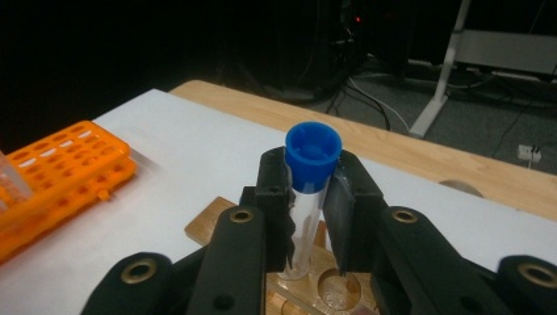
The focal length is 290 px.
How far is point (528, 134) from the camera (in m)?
1.297
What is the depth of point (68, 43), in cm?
94.3
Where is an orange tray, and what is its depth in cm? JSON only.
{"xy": [74, 166], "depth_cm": 32.1}
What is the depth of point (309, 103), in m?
1.669
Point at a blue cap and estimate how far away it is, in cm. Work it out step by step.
Position in the image: (314, 143)
Endpoints: (313, 122), (313, 192)
Size in pixels = 192 - 122 = 70 px
Actual size: about 2.0 cm
Distance from the camera = focal length * actual size / size in pixels = 290 * 2.0 / 70 = 8.3 cm
